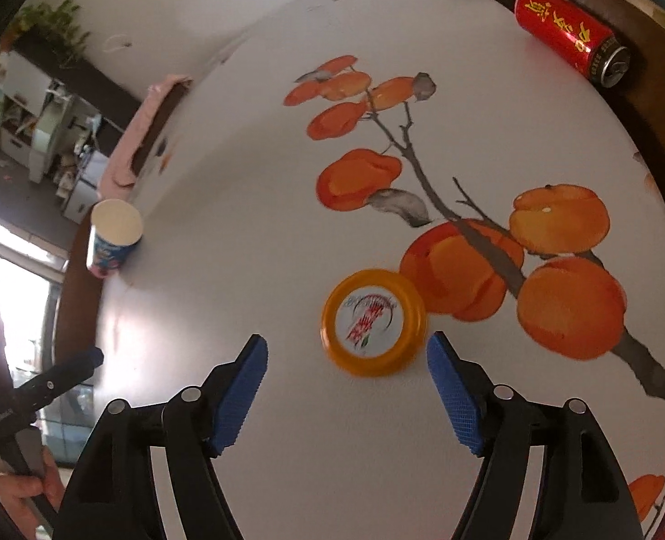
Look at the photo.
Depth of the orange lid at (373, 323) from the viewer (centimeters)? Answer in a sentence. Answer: The orange lid at (373, 323) has a depth from the camera of 14.0 centimeters.
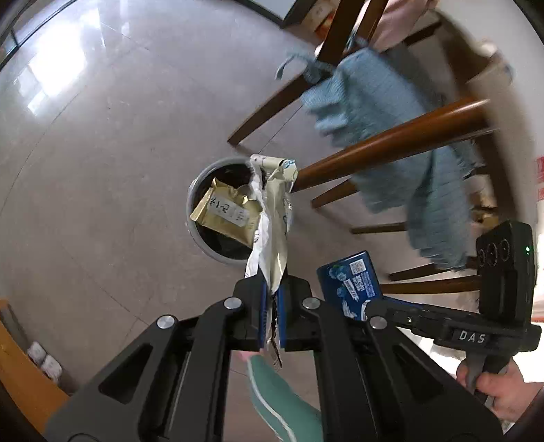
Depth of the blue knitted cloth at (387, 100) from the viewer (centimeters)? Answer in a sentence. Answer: The blue knitted cloth at (387, 100) has a depth from the camera of 38.4 centimeters.
